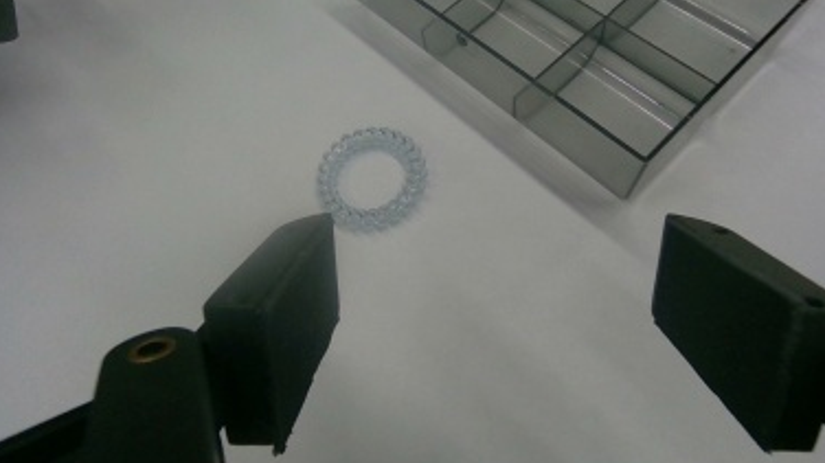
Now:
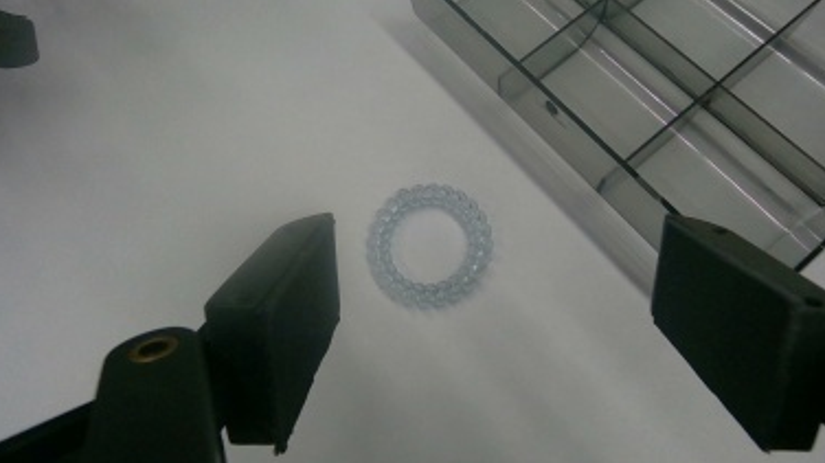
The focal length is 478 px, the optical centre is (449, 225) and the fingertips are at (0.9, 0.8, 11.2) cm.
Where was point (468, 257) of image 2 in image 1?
[406, 183]
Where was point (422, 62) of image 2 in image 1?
[363, 36]
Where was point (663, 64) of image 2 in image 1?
[569, 17]
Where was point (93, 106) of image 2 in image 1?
[68, 96]
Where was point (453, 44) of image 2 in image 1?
[387, 16]
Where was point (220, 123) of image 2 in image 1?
[184, 101]
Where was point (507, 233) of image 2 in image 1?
[440, 162]
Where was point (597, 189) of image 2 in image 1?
[516, 116]
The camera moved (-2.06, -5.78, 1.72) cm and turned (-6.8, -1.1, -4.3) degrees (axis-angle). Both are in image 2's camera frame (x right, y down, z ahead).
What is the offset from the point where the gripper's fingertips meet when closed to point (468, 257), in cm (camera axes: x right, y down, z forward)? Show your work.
Match in image 1: (406, 183)
Lens distortion: small
With the camera's turn undone = (406, 183) rotated by (6.8, 1.1, 4.3) degrees = (420, 122)
Parallax in y = 122 - 257 = -135 px
Pixels from centre = 122 - 225 = -103 px
Depth = (focal length * move down - pixels from centre * move ahead) / parallax = (478 * (-5.78) - (-103) * 1.72) / (-135) = (-2762.84 - (-177.16)) / (-135) = -2585.68 / (-135) = 19.2 cm
Right of the camera = (x - centre x) * depth / focal length = (468 - 449) * 19.2 / 478 = 0.8 cm
Down from the camera = (y - centre y) * depth / focal length = (257 - 225) * 19.2 / 478 = 1.3 cm
Offset = (right, down, depth) - fingertips = (0.8, 1.3, 19.2) - (0.9, 0.8, 11.2) = (-0.1, 0.5, 8.0) cm
Between the fingers? no
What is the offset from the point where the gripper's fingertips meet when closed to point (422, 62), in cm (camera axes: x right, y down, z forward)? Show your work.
Match in image 1: (363, 36)
Lens distortion: small
With the camera's turn undone = (363, 36) rotated by (6.8, 1.1, 4.3) degrees = (385, -38)
Parallax in y = -38 - 62 = -100 px
Pixels from centre = -38 - 225 = -263 px
Depth = (focal length * move down - pixels from centre * move ahead) / parallax = (478 * (-5.78) - (-263) * 1.72) / (-100) = (-2762.84 - (-452.36)) / (-100) = -2310.48 / (-100) = 23.1 cm
Right of the camera = (x - centre x) * depth / focal length = (422 - 449) * 23.1 / 478 = -1.3 cm
Down from the camera = (y - centre y) * depth / focal length = (62 - 225) * 23.1 / 478 = -7.9 cm
Offset = (right, down, depth) - fingertips = (-1.3, -7.9, 23.1) - (0.9, 0.8, 11.2) = (-2.2, -8.7, 11.9) cm
Between the fingers? no
